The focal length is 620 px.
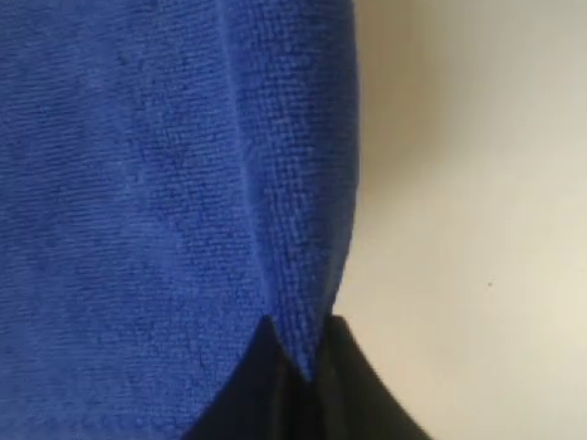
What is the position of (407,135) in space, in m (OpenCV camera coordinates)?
(0.033, -0.024, 0.176)

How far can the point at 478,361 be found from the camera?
0.189 m

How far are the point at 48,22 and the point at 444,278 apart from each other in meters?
0.132

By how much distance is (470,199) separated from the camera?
181 millimetres

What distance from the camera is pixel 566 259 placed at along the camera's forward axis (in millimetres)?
187

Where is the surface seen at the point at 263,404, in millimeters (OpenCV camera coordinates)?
(-4, 25, 85)

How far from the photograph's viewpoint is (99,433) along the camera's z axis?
0.170m

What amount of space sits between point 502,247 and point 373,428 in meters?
0.118

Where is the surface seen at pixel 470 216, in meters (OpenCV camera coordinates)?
(0.052, -0.001, 0.182)

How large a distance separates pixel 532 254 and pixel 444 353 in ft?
0.130

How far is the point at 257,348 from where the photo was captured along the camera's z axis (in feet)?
0.332

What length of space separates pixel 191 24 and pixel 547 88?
102 millimetres

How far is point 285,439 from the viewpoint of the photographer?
0.278 ft

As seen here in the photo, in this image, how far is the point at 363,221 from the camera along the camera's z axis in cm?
17.9

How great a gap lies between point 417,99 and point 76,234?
4.01 inches

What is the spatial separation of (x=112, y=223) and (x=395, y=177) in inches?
3.15

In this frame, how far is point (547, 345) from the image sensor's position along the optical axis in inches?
7.50

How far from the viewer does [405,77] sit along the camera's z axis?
0.569 ft
